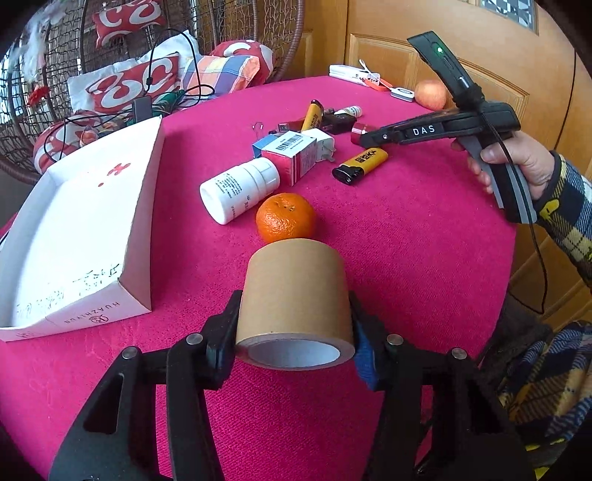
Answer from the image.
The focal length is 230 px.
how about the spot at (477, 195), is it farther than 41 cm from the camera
nope

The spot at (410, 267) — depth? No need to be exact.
15 cm

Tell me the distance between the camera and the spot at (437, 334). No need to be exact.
12 cm

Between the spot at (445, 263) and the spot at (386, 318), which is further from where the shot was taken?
the spot at (445, 263)

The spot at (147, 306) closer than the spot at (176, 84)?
yep

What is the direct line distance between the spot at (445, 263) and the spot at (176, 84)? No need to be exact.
92 cm

